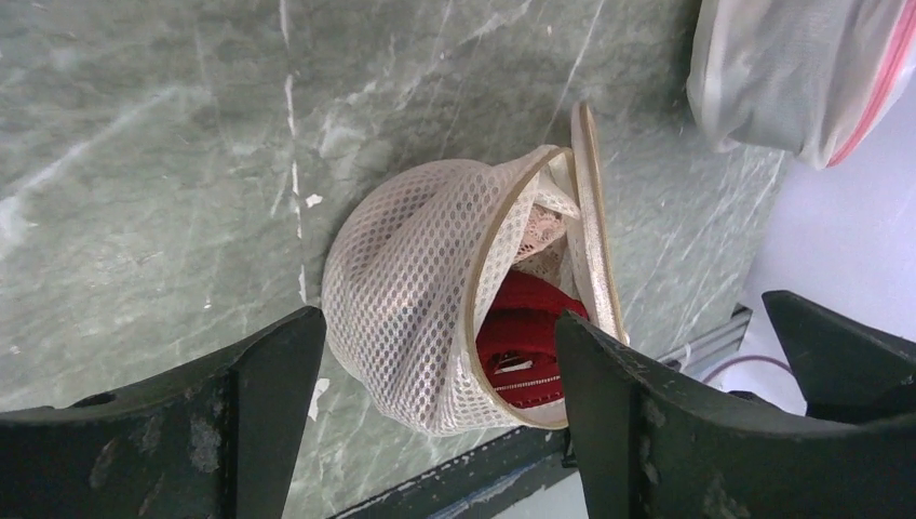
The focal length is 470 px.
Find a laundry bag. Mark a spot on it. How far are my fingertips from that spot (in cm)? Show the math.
Where the fingertips would meet: pixel (437, 317), depth ≈ 14.9 cm
Laundry bag: pixel (466, 226), depth ≈ 19.8 cm
Forward = object depth - fingertip depth = 19.8 - 14.9 = 4.9 cm
Right of the fingertips ≈ 1.0 cm
Down from the fingertips ≈ -3.3 cm
Distance = √(forward² + right² + down²) = √(4.9² + 1.0² + (-3.3)²) = 6.0 cm
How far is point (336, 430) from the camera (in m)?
0.324
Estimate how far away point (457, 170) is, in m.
0.248
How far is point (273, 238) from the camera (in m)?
0.243
